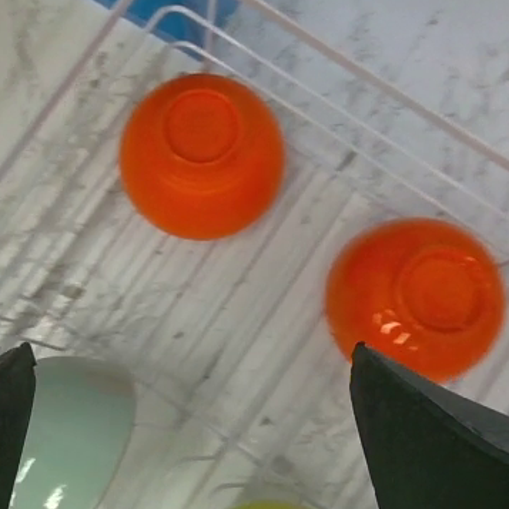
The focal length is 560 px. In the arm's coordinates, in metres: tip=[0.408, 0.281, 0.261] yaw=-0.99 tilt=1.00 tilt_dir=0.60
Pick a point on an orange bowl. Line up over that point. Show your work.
Orange bowl: pixel (203, 144)
Spot straight below the gripper: (206, 362)
Error right in the image ≈ 0.000 m
Error up in the image ≈ 0.126 m
Image right, in the arm's axes = (cos(yaw), sin(yaw)) = (cos(-0.99), sin(-0.99)) = (0.549, -0.836)
Image up, in the arm's axes = (-sin(yaw), cos(yaw)) = (0.836, 0.549)
Move = error right × image right + error up × image up = 0.000 × (0.549, -0.836) + 0.126 × (0.836, 0.549) = (0.105, 0.069) m
New position = tip + move = (0.408, 0.281) + (0.105, 0.069) = (0.513, 0.350) m
Length of the move = √(0.105² + 0.069²) = 0.126 m
Already lined up (within 0.02 m)? 0.126 ≥ 0.02, so no
